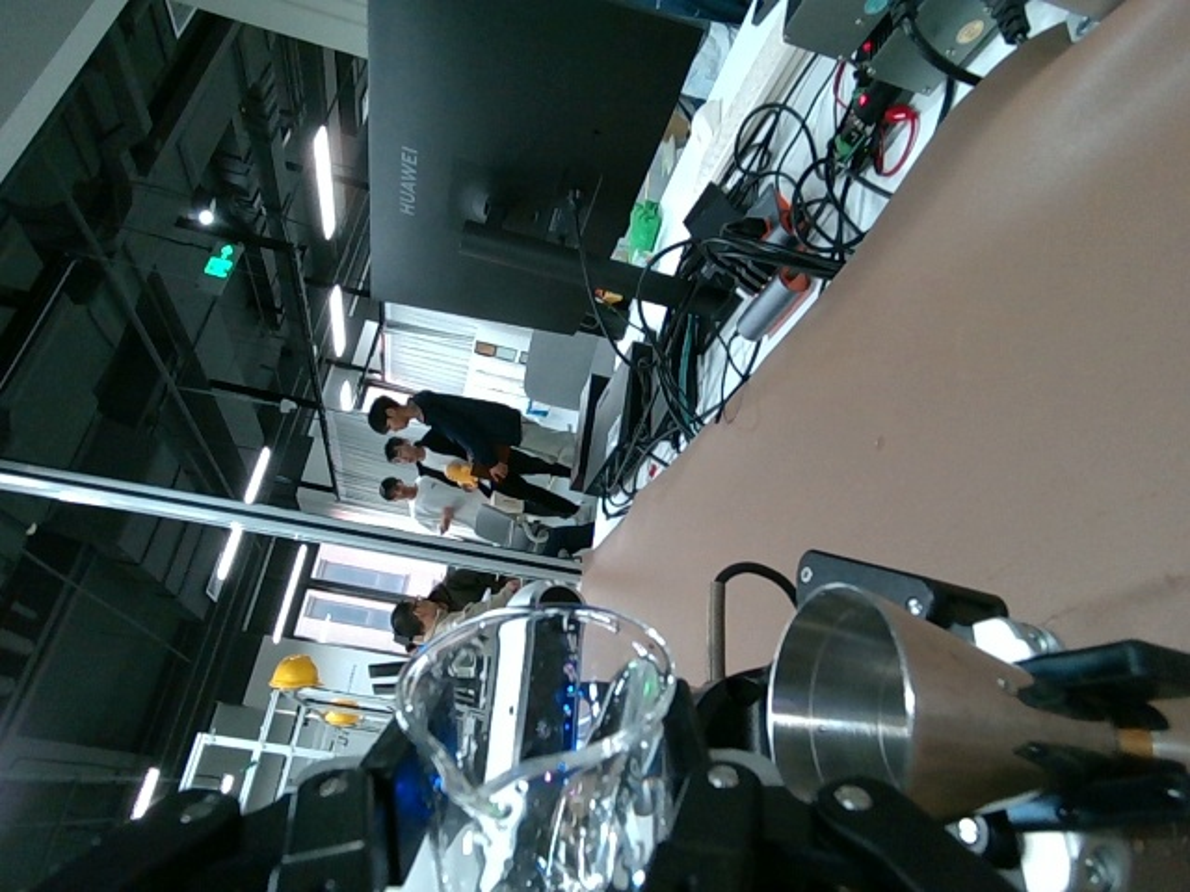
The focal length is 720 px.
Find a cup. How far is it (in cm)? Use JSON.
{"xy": [530, 710], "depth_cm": 15.4}
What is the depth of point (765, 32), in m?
0.971
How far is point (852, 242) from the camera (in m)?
0.559
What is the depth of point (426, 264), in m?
0.980
